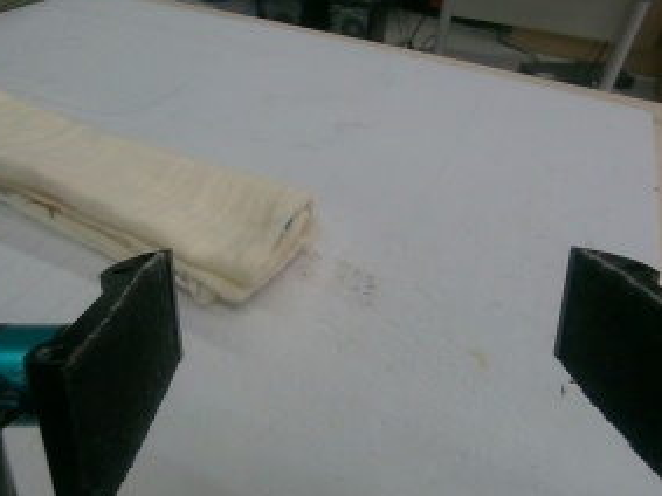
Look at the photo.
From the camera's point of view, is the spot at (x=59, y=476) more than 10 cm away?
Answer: no
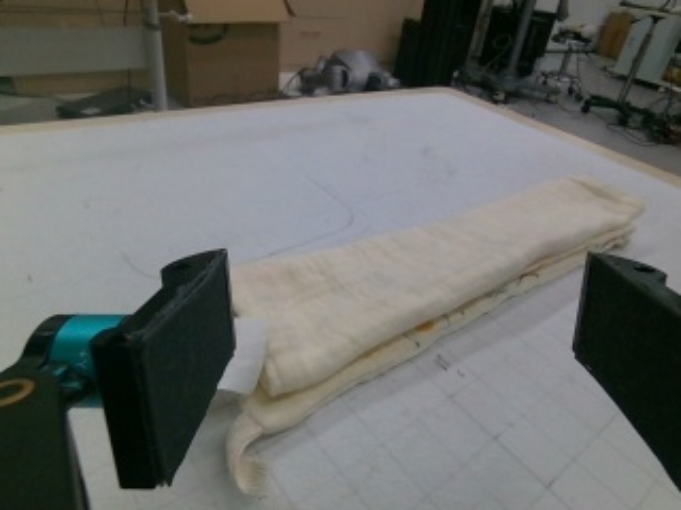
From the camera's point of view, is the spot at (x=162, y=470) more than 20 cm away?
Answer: no
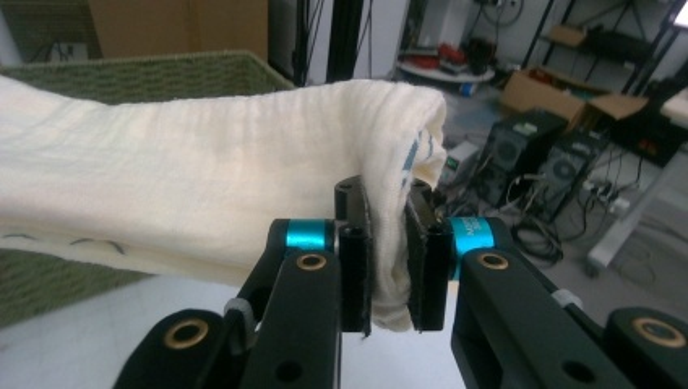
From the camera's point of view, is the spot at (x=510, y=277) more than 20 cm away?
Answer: no
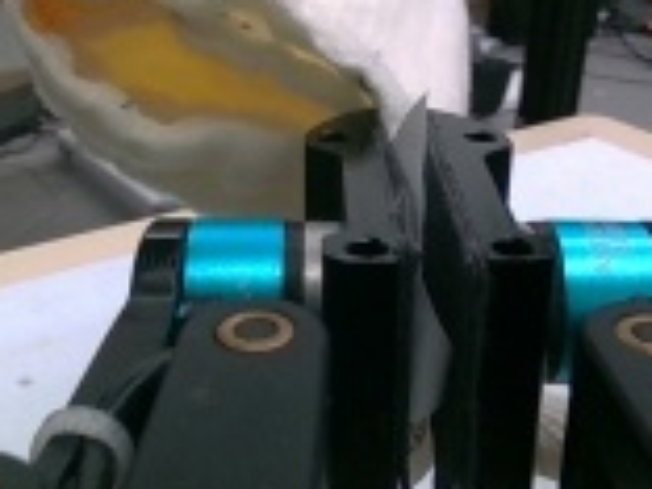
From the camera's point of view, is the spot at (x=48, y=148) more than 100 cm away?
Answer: yes
